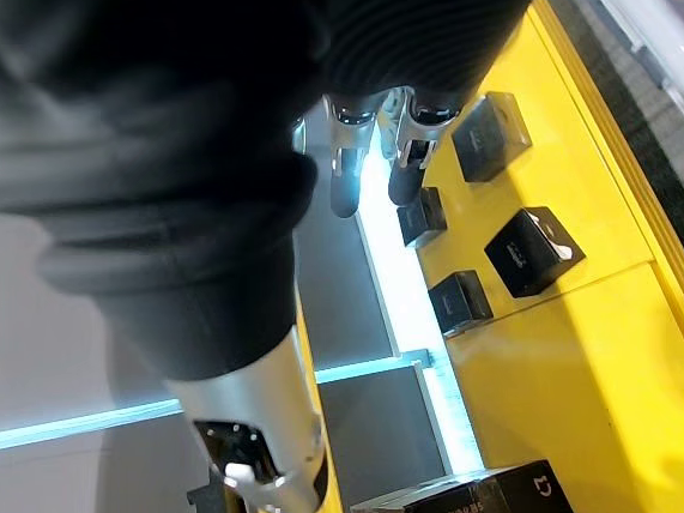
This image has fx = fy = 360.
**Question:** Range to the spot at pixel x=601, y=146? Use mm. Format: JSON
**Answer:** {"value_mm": 491}

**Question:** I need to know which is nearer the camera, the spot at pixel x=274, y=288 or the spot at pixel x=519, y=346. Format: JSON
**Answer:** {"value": "spot at pixel x=274, y=288"}

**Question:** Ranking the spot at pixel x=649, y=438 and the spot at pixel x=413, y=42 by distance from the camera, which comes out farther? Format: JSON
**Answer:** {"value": "spot at pixel x=649, y=438"}

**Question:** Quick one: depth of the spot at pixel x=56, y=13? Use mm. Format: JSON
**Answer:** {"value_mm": 37}

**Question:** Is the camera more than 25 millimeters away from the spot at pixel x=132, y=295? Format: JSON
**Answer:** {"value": true}

